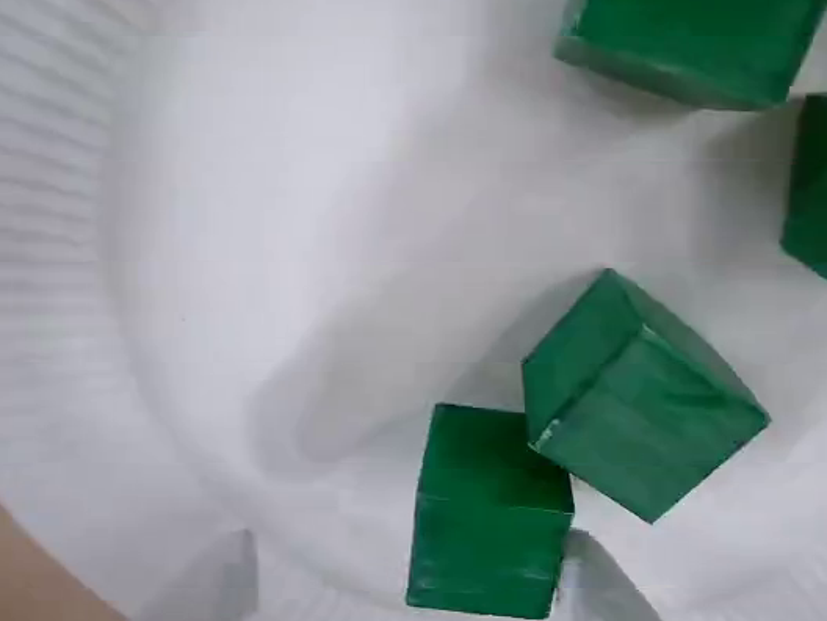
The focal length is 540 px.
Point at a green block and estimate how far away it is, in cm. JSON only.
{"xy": [492, 504], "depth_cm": 7.8}
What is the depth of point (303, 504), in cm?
10.8
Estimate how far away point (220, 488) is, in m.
0.107
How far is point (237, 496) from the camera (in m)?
0.108
